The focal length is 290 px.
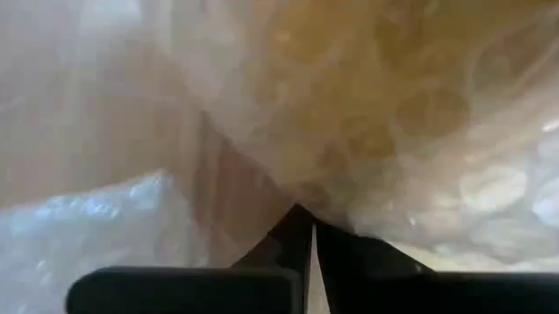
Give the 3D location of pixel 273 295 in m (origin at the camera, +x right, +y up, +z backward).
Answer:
(-0.001, -0.018, -0.038)

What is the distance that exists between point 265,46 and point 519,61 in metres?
0.106

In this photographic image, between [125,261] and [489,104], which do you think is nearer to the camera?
[125,261]

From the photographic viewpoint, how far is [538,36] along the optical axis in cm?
11.9

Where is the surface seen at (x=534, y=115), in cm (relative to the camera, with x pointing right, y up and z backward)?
(10.6, 1.7, -11.7)

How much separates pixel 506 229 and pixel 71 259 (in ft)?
0.506

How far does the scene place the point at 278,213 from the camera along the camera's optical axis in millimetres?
104

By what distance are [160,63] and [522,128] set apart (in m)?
0.146

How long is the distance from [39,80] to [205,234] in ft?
0.270

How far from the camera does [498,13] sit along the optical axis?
120mm

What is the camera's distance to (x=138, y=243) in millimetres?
97

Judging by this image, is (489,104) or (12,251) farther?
(489,104)

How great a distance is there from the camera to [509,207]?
0.107 metres

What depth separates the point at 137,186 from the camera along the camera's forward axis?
0.100 metres

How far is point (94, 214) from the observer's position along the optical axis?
97 mm

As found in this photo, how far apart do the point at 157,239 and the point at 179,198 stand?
15 millimetres

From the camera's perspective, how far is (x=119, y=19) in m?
0.113

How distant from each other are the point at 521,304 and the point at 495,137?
102 millimetres

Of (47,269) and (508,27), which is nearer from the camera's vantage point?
(47,269)

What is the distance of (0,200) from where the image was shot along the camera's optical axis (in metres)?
0.096

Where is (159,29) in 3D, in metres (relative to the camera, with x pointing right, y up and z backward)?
(-0.047, 0.050, -0.113)
